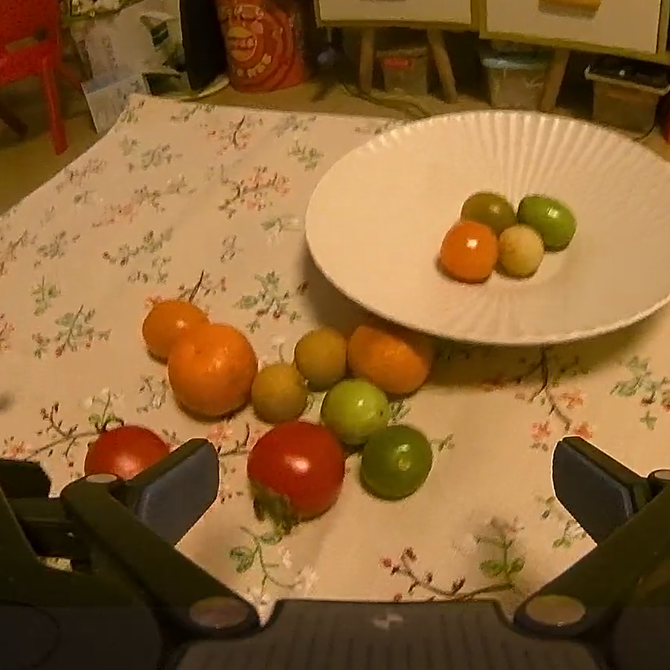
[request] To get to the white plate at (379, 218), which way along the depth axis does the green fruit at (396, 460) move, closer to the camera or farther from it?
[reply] farther
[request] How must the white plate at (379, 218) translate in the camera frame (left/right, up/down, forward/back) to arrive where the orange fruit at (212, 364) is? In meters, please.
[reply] left: 0.057 metres, down: 0.061 metres, back: 0.064 metres
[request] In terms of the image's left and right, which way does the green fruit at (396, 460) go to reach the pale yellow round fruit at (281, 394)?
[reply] left
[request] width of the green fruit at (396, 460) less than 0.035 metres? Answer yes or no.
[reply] yes
